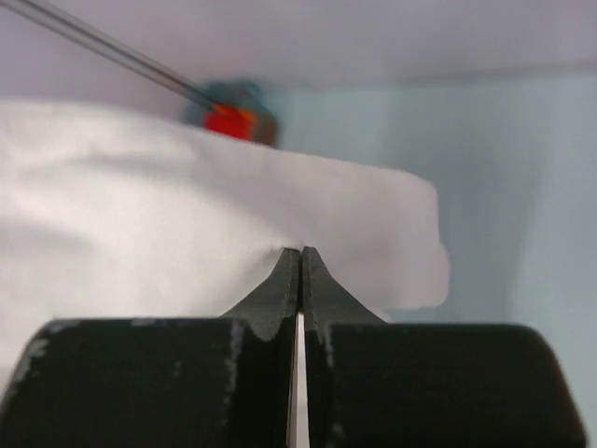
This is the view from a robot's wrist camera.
Farther one, point (578, 379) or point (293, 80)? Return JSON.
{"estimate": "point (293, 80)"}

distance camera point (256, 24)
In centimeters, please. Return JSON.
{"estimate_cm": 45}

Quick one: depth of point (300, 60)? In centimeters, please. Return JSON.
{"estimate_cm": 53}

Please tell me the depth of point (298, 75) as seen from the camera. In centimeters, please. Return JSON.
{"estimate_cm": 60}

Please report the distance between the lens and point (473, 231). In centimeters, please. Return JSON.
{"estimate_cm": 47}

